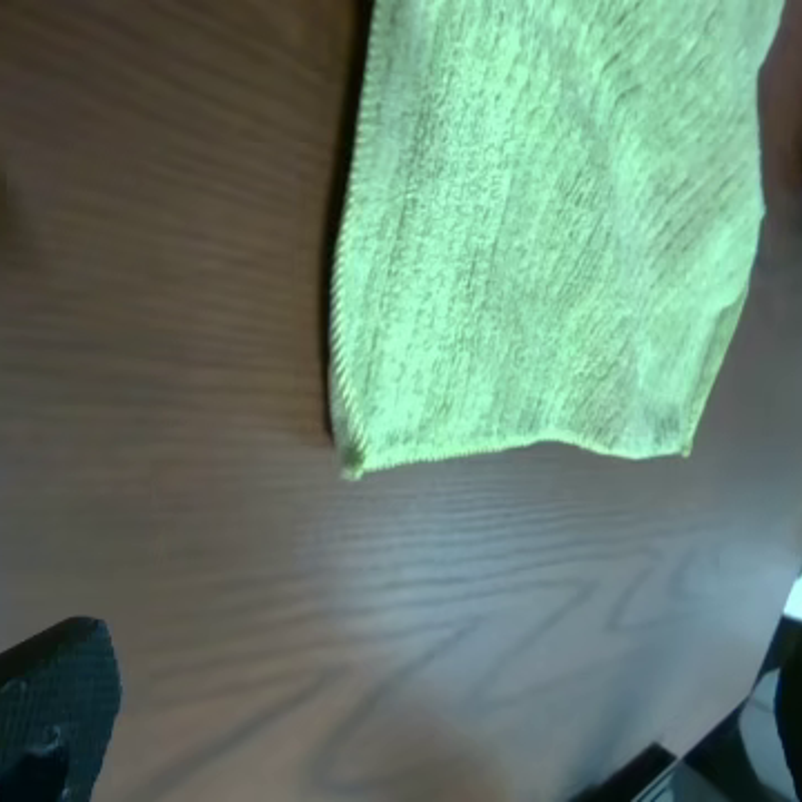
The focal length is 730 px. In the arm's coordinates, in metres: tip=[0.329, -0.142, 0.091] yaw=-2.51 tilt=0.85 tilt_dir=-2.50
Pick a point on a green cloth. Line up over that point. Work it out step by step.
Green cloth: at (546, 252)
Where the gripper would land: (80, 419)
Offset right in the picture ≈ 0.168 m
Offset up in the picture ≈ 0.006 m
Picture right, in the arm's axes = (cos(yaw), sin(yaw)) = (cos(-2.51), sin(-2.51)) = (-0.807, -0.590)
Picture up, in the arm's axes = (-sin(yaw), cos(yaw)) = (0.590, -0.807)
Move = offset right × picture right + offset up × picture up = 0.168 × (-0.807, -0.590) + 0.006 × (0.590, -0.807) = (-0.132, -0.104) m
New position = tip + move = (0.329, -0.142) + (-0.132, -0.104) = (0.197, -0.246) m
Distance to move = √((-0.132)² + (-0.104)²) = 0.168 m
Lined up before moving (within 0.02 m)? 0.168 ≥ 0.02, so no
